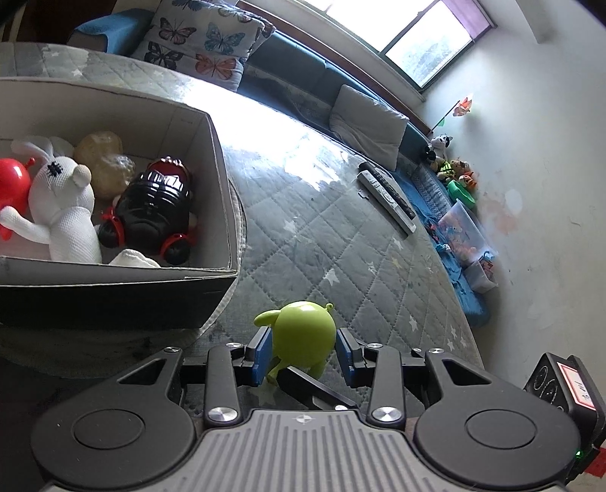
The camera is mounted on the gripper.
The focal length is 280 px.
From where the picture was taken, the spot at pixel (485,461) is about 3.9 cm away.
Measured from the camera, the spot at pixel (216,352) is 9.4 cm away.
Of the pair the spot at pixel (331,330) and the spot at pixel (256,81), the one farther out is the spot at pixel (256,81).
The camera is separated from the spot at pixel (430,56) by 214.8 cm.
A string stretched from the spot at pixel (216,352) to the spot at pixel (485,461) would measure 8.9 cm.
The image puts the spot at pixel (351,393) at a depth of 23.4 cm.
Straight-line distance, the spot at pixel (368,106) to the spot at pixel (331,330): 190.6 cm.
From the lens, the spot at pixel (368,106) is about 167.0 cm away.
